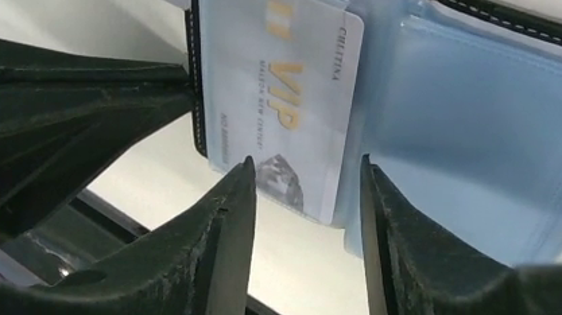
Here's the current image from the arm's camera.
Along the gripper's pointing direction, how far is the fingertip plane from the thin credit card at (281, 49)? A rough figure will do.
Around 4 centimetres

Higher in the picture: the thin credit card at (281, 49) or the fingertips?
The thin credit card at (281, 49)

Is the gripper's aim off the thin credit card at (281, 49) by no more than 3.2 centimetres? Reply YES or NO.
YES

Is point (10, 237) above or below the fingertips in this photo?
Below

